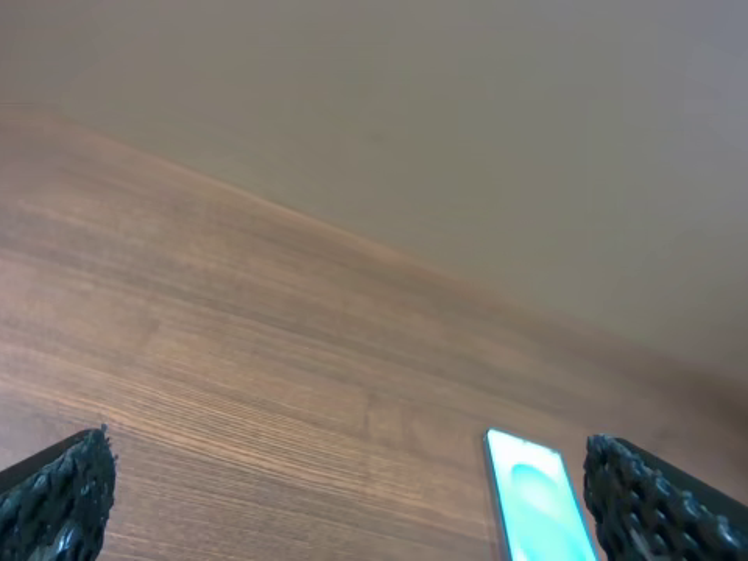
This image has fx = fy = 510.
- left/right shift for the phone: right: 12.4 cm
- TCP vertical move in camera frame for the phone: down
